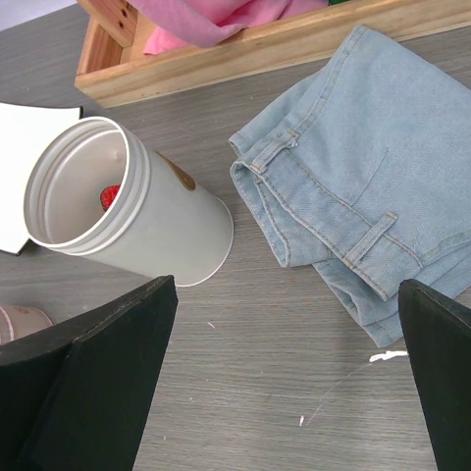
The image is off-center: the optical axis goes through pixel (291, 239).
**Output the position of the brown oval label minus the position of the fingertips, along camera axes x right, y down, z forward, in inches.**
(-3.5, -2.7, 7.6)

